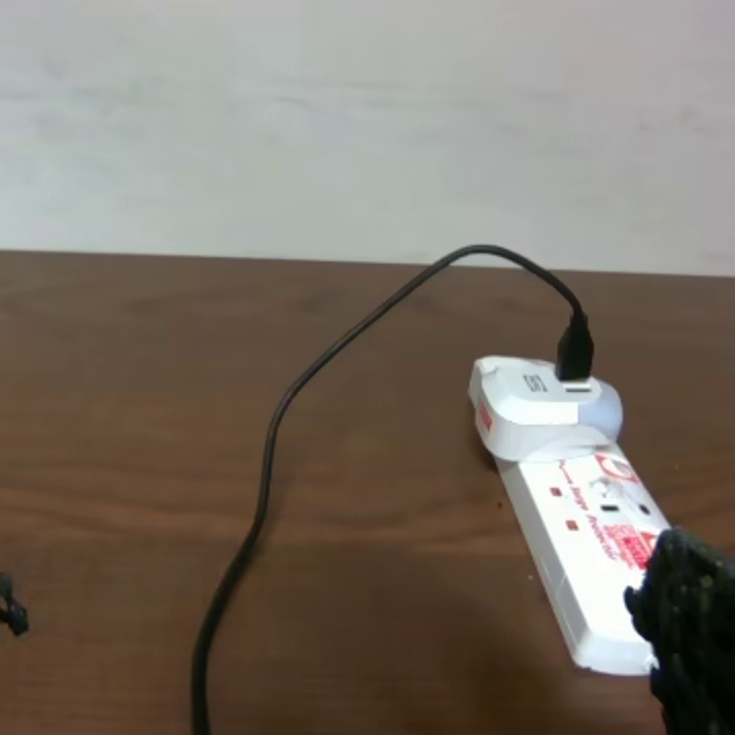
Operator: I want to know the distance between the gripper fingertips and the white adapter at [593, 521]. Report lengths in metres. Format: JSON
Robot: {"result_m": 0.258}
